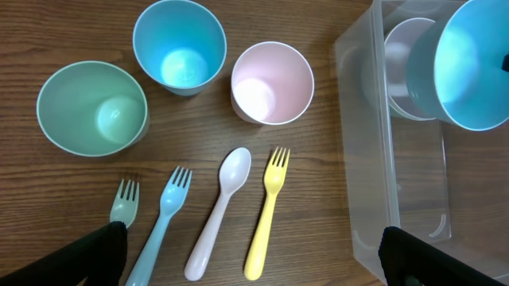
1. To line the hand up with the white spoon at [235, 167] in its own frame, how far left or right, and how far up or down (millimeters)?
left by 22, then down by 83
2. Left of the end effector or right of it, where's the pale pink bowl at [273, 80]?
right
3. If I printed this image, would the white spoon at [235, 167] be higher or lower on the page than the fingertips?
higher
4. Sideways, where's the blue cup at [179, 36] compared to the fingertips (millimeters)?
left by 79
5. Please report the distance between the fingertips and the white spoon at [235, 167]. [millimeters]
204
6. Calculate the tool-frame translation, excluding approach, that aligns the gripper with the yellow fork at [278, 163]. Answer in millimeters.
right by 29, then down by 89
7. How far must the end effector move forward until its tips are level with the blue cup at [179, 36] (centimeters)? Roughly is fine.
22
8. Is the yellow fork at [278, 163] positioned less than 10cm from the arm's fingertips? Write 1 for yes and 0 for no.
0
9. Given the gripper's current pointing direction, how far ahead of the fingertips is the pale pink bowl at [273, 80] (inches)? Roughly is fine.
9
